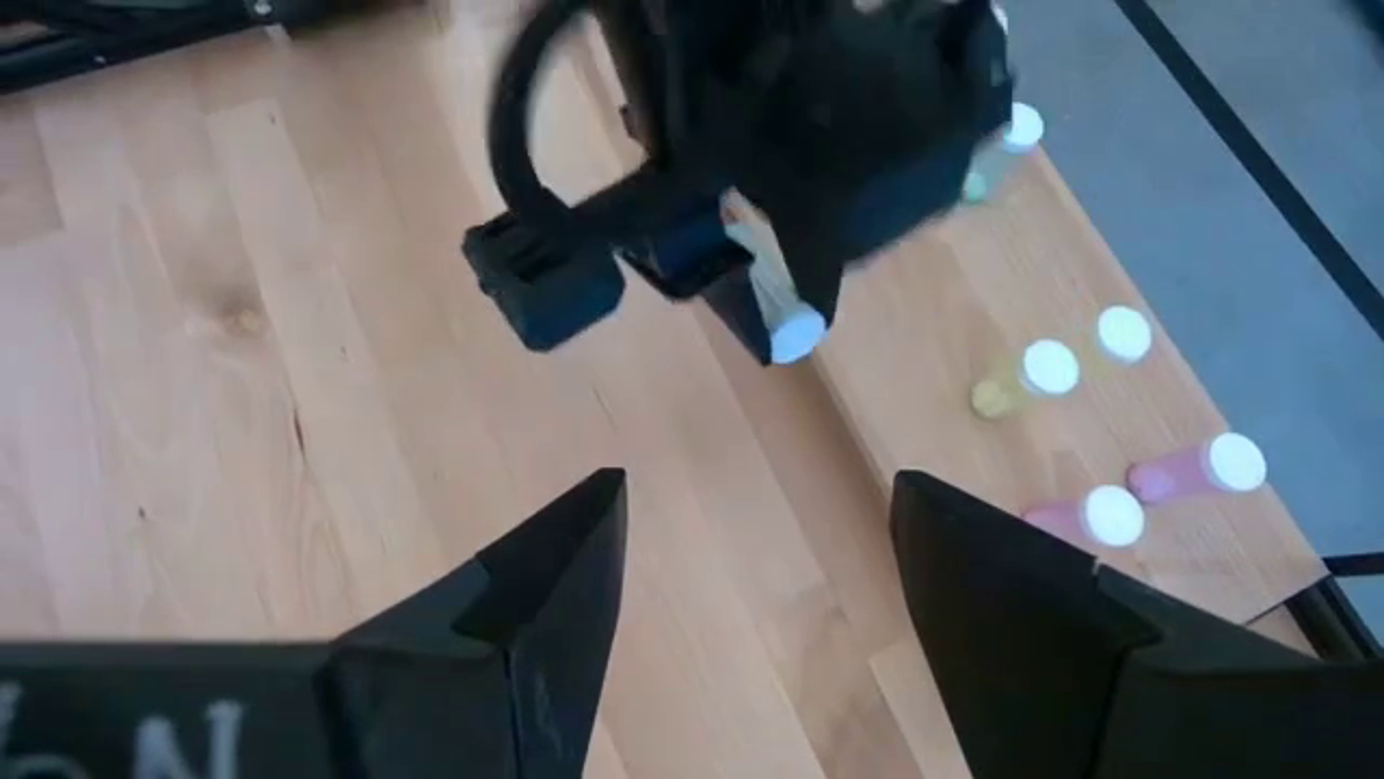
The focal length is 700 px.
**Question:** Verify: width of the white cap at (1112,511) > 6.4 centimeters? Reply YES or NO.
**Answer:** NO

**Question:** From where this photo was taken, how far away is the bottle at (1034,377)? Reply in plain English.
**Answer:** It's about 32.2 centimeters away.

